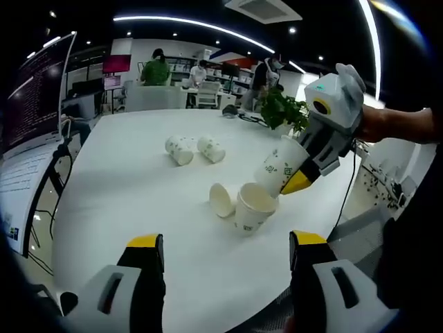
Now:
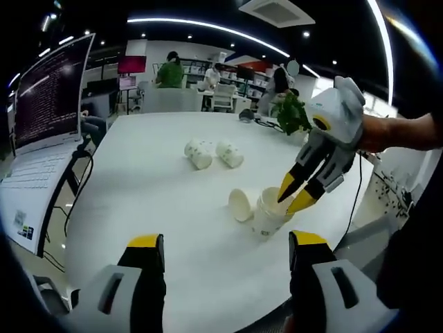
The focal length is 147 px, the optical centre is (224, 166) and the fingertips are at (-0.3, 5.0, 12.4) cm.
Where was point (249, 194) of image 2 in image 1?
[229, 189]
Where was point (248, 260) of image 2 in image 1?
[232, 258]
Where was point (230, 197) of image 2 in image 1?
[210, 192]
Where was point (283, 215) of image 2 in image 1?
[265, 208]
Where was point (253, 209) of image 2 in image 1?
[234, 203]
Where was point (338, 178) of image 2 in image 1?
[334, 162]
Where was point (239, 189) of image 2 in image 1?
[219, 184]
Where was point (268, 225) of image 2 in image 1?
[250, 219]
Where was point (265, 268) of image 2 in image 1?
[250, 265]
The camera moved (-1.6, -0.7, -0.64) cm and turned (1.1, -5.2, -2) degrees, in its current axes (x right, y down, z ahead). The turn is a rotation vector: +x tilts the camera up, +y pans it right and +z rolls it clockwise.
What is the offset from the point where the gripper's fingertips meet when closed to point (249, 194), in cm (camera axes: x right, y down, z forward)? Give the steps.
Match in image 1: (229, 189)
Lens distortion: small
With the camera's turn undone = (229, 189) rotated by (-1.1, 5.2, 2) degrees = (242, 192)
Parallax in x = 242 - 249 = -7 px, too small to triangulate
Estimated depth: about 30.0 cm
Right of the camera: about 5.2 cm
Down from the camera: about 5.9 cm
From the fingertips = (right, down, depth) - fingertips = (5.2, 5.9, 30.0) - (-0.3, 5.0, 12.4) = (5.5, 0.9, 17.6) cm
Is that point where the fingertips would close? no
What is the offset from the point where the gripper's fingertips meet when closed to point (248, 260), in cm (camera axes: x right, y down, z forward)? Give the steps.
Match in image 1: (232, 258)
Lens distortion: too large to triangulate
Estimated depth: about 23.8 cm
Right of the camera: about 4.6 cm
Down from the camera: about 18.1 cm
From the fingertips = (right, down, depth) - fingertips = (4.6, 18.1, 23.8) - (-0.3, 5.0, 12.4) = (4.9, 13.1, 11.4) cm
Is that point where the fingertips would close? no
